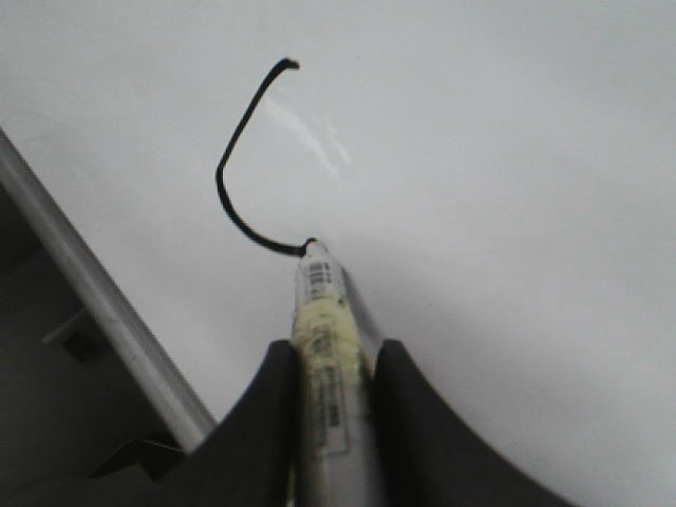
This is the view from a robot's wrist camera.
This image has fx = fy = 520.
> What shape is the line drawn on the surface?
A curved hook, like a C
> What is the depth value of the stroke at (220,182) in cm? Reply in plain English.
Measured from the camera, the stroke at (220,182) is 20.2 cm away.
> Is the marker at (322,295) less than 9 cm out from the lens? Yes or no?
No.
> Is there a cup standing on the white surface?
No, there isn't.
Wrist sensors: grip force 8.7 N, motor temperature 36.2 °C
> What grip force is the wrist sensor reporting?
8.7 N
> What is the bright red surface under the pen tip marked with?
The surface is white, with a black line.
